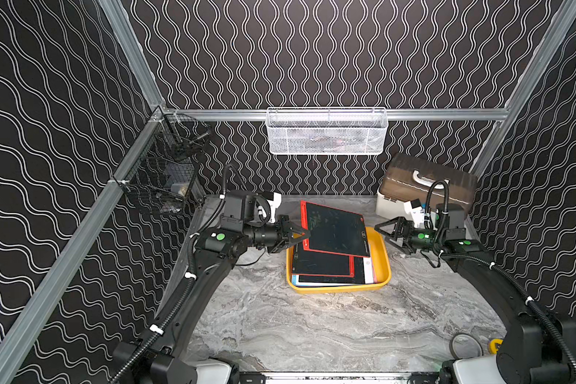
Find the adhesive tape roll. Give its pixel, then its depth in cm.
(462, 345), 83.4 cm
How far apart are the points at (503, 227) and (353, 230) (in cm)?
58.5
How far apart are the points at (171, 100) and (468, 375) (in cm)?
117.2
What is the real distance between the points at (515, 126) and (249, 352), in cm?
114.7
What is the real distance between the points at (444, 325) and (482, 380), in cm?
31.2
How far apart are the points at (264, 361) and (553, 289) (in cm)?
84.3
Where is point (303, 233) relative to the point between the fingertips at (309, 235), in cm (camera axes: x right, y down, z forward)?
-1.5, -0.5, -0.4
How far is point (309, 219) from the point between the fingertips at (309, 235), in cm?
4.8
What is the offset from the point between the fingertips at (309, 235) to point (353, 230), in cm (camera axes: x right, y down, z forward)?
12.7, -1.1, 10.1
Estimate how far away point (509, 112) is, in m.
0.925
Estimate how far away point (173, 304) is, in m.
0.441
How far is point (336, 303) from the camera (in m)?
0.921
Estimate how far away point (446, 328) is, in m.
0.868
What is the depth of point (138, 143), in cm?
81.8
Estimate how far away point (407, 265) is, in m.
1.023
